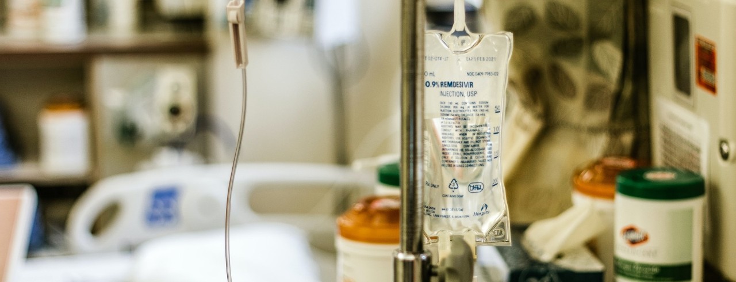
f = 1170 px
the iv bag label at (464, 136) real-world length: 0.2 m.
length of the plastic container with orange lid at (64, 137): 0.2 m.
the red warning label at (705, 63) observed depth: 1.4 m.
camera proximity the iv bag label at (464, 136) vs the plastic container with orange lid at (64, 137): The iv bag label.
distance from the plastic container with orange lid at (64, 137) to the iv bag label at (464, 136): 1.9 m.
